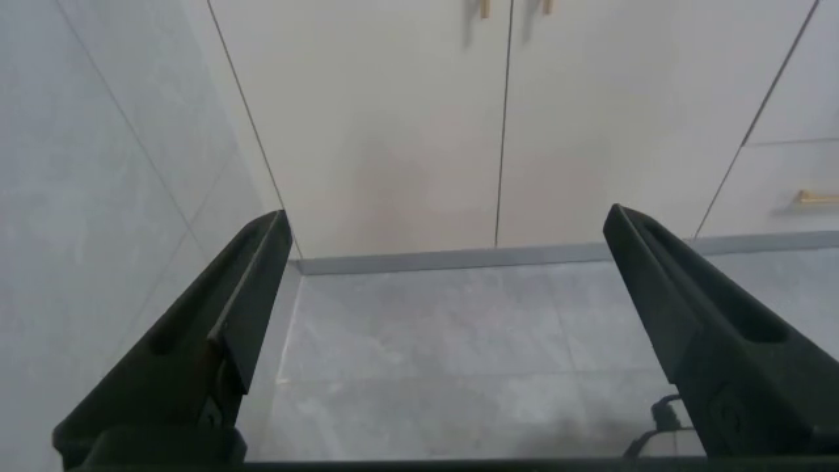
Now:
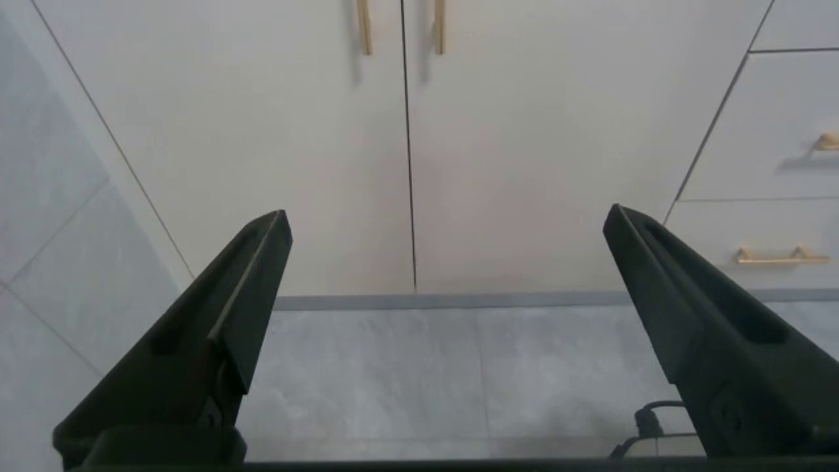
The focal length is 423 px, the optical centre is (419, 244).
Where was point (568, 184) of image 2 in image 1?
[645, 133]
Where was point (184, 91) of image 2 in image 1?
[316, 57]
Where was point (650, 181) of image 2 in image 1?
[720, 128]
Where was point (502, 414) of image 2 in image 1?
[584, 352]
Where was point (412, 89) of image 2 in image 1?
[515, 48]
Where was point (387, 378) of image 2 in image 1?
[473, 325]
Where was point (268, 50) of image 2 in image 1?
[394, 17]
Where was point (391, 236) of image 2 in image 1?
[480, 190]
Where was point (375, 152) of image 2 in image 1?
[476, 109]
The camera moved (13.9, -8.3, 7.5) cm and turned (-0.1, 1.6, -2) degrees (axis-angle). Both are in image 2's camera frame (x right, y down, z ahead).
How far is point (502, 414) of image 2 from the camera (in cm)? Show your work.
Match in image 1: (584, 352)
Lens distortion: small
Without the rotation = (584, 352) rotated by (0.1, -1.6, 2) degrees = (567, 356)
Disparity in x = 567 - 502 = 65 px
Pixels from centre = 567 - 419 = 148 px
Depth = (focal length * move right - pixels from centre * move ahead) / disparity = (423 * 13.9 - 148 * 7.5) / 65 = (5879.7 - 1110) / 65 = 4769.7 / 65 = 73.4 cm
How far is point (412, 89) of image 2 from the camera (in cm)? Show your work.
Match in image 1: (515, 48)
Lens distortion: small
Without the rotation = (515, 48) rotated by (0.1, -1.6, 2) degrees = (509, 52)
Disparity in x = 509 - 412 = 97 px
Pixels from centre = 509 - 419 = 90 px
Depth = (focal length * move right - pixels from centre * move ahead) / disparity = (423 * 13.9 - 90 * 7.5) / 97 = (5879.7 - 675) / 97 = 5204.7 / 97 = 53.7 cm
